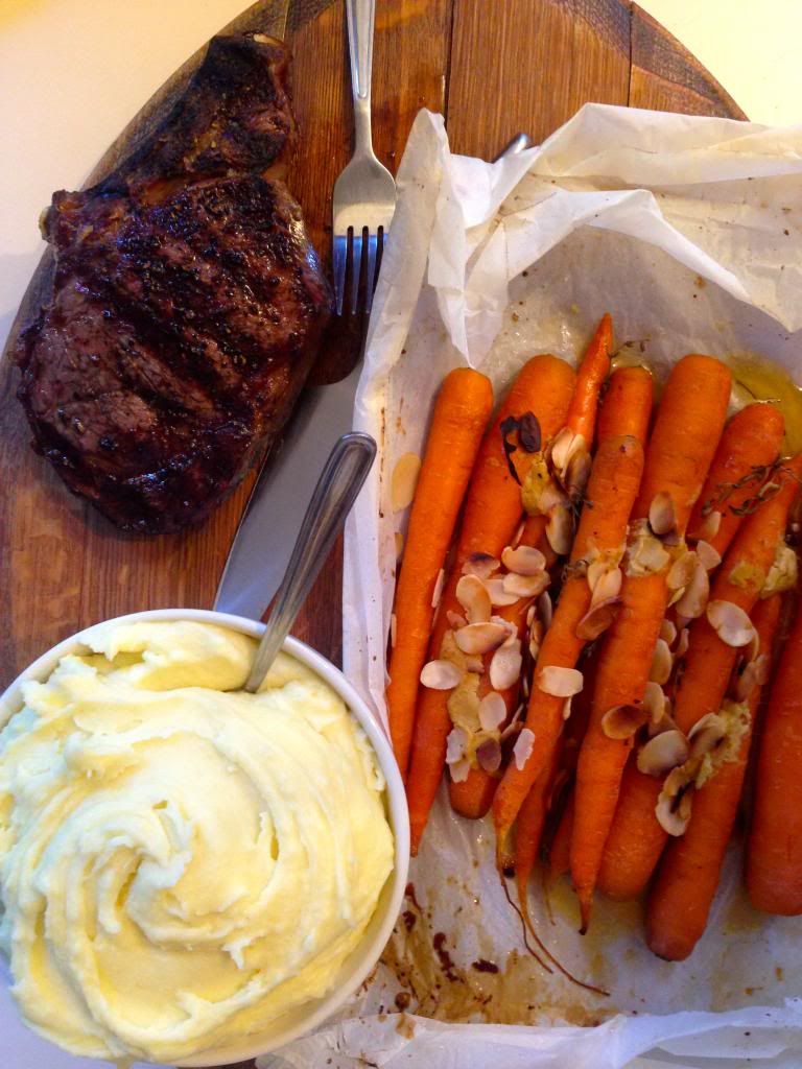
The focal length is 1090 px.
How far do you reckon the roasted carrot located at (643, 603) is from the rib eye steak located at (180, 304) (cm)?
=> 20.6 centimetres
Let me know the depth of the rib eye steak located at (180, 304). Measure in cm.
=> 40.0 centimetres
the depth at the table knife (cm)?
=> 41.9 centimetres
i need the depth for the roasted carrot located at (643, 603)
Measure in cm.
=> 41.0 centimetres
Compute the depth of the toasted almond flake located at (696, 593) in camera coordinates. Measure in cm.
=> 41.8 centimetres
